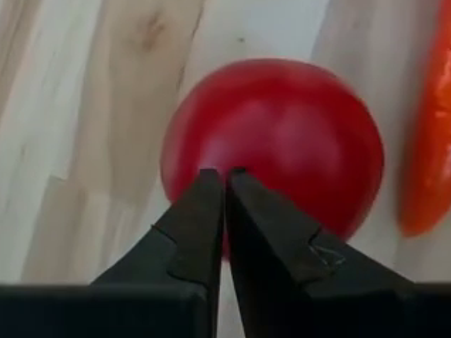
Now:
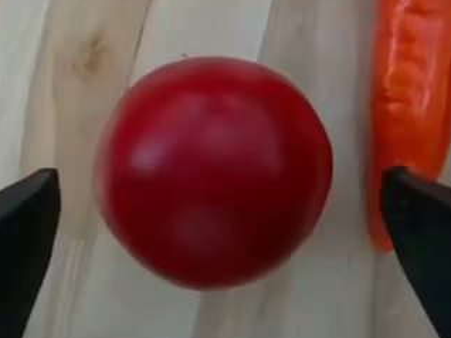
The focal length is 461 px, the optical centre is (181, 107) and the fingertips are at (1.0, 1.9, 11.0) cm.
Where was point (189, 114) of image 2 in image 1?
[257, 119]
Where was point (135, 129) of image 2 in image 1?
[206, 128]
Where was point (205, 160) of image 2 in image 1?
[273, 163]
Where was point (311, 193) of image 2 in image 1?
[364, 195]
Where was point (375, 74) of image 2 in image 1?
[428, 81]
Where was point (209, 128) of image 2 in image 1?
[276, 134]
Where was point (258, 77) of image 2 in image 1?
[322, 85]
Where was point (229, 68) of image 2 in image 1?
[294, 75]
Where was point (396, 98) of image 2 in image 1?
[446, 108]
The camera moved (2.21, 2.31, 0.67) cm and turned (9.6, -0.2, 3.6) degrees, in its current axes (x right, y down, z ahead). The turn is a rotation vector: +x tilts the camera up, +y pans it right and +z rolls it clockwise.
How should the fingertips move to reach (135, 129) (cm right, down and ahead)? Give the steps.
Same point in image 1: (206, 128)
Lens distortion: small
Corrected for the turn = (206, 128) rotated by (-9.6, 0.2, -3.6) degrees = (212, 205)
Shift in x = 212 − 135 = 77 px
Pixels from centre = 212 − 181 = 31 px
Depth = (focal length × move right − pixels from centre × move ahead) / shift = (461 × 2.21 − 31 × 0.67) / 77 = (1018.81 − 20.77) / 77 = 998.04 / 77 = 13.0 cm
Right of the camera = (x − centre x) × depth / focal length = (135 − 181) × 13.0 / 461 = -1.3 cm
Down from the camera = (y − centre y) × depth / focal length = (129 − 107) × 13.0 / 461 = 0.6 cm
From the fingertips = (right, down, depth) − fingertips = (-1.3, 0.6, 13.0) − (1.0, 1.9, 11.0) = (-2.3, -1.3, 2.0) cm
Would the fingertips close on that exact spot? no
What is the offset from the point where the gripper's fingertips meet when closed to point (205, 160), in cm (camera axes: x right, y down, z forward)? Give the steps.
Same point in image 1: (273, 163)
Lens distortion: small
Corrected for the turn = (273, 163) rotated by (-9.6, 0.2, -3.6) degrees = (284, 238)
Shift in x = 284 − 205 = 79 px
Pixels from centre = 284 − 181 = 103 px
Depth = (focal length × move right − pixels from centre × move ahead) / shift = (461 × 2.21 − 103 × 0.67) / 79 = (1018.81 − 69.01) / 79 = 949.8 / 79 = 12.0 cm
Right of the camera = (x − centre x) × depth / focal length = (205 − 181) × 12.0 / 461 = 0.6 cm
Down from the camera = (y − centre y) × depth / focal length = (160 − 107) × 12.0 / 461 = 1.4 cm
From the fingertips = (right, down, depth) − fingertips = (0.6, 1.4, 12.0) − (1.0, 1.9, 11.0) = (-0.4, -0.5, 1.0) cm
Would the fingertips close on that exact spot? maybe
